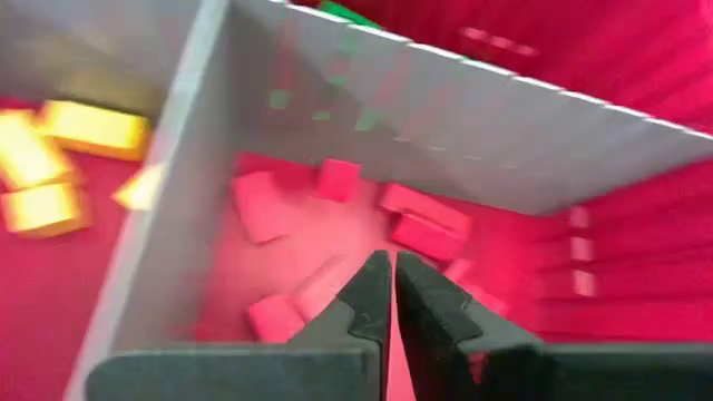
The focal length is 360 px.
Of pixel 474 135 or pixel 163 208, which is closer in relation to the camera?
pixel 163 208

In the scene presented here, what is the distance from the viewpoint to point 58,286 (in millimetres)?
276

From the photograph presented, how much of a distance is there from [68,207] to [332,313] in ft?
0.963

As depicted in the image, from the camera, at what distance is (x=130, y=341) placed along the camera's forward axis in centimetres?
14.2

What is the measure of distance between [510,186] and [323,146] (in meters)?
0.179

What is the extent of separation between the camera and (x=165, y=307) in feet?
0.601

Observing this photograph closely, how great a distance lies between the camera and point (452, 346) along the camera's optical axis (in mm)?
57

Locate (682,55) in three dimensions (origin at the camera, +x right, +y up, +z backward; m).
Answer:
(0.256, 0.118, -0.283)

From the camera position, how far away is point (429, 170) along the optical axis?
0.331m

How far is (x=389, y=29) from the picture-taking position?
1.290 feet

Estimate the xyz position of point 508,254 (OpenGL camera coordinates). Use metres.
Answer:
(0.161, -0.055, -0.390)

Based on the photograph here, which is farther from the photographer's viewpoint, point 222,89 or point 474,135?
point 474,135

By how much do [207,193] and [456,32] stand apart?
0.310 meters

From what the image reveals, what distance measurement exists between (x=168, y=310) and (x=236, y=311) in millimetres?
117

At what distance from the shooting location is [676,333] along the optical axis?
25.2 centimetres

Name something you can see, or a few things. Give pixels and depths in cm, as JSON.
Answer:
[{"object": "red blocks", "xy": [426, 226], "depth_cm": 34.7}]

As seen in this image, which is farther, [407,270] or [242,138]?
[242,138]

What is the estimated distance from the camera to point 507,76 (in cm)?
20.2
